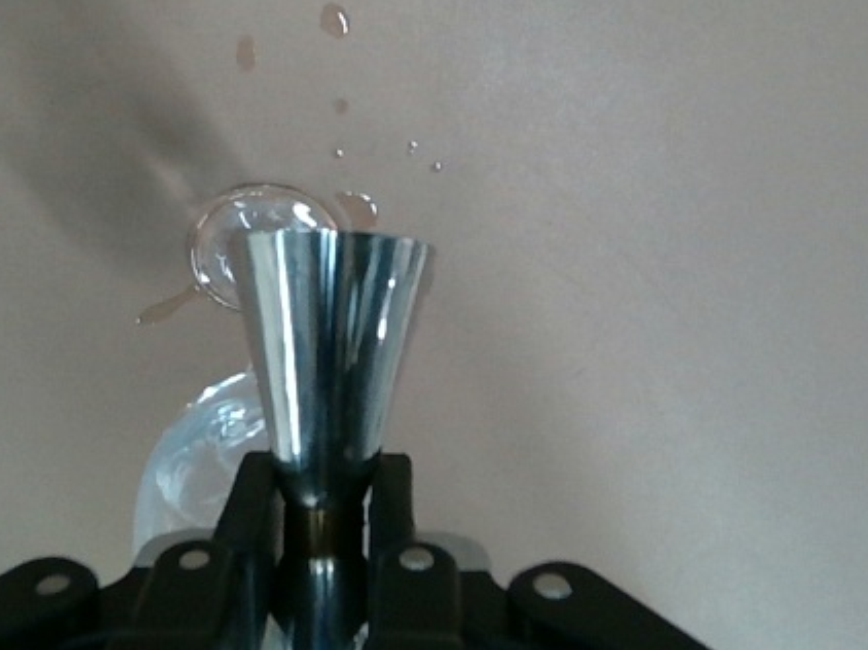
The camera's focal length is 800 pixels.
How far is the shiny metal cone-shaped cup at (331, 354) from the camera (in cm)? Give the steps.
Physical size: about 4.9 cm
Opposite edges: (331, 231), (331, 507)
Apparent size = 507 - 231 = 276 px
Distance = focal length * physical size / apparent size = 800 * 4.9 / 276 = 14.2 cm
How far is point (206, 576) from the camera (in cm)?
11.4
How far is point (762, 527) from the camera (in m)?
0.515
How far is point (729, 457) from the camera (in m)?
0.474
